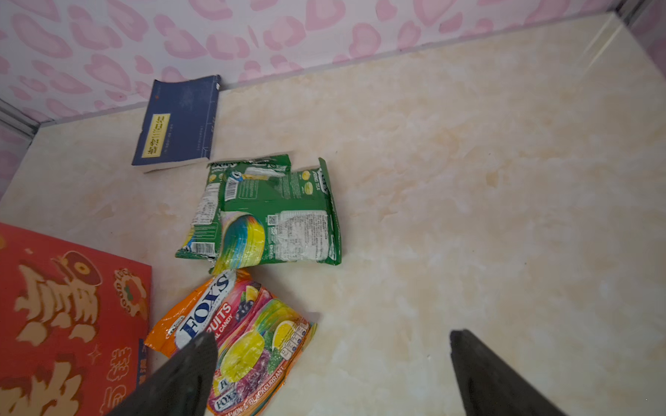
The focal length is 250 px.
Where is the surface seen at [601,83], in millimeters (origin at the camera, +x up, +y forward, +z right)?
(160, 340, 366)

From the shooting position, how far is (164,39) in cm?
42.8

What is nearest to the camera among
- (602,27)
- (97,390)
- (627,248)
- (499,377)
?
(499,377)

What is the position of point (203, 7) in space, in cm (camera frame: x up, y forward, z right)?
(29.7, 38.9, -20.5)

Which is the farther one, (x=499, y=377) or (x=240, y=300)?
(x=240, y=300)

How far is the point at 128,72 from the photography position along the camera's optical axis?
481mm

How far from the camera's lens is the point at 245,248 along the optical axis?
283 mm

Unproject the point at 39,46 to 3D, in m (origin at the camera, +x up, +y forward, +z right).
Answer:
(0.268, 0.432, -0.517)

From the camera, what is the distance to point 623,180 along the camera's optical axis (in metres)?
0.290

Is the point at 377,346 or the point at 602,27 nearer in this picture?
the point at 377,346

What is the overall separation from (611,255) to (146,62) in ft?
2.439

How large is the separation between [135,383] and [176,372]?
288 millimetres

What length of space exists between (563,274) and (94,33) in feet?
2.462

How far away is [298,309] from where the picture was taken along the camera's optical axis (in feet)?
0.994

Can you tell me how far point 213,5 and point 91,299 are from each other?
0.411m

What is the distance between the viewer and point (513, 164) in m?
0.320

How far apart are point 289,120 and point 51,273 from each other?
1.074 feet

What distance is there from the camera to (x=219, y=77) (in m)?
0.485

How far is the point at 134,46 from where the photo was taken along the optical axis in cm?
43.7

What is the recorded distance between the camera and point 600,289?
0.841ft

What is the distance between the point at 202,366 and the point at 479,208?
1.052 ft

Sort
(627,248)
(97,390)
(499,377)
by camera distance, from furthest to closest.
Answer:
1. (627,248)
2. (97,390)
3. (499,377)
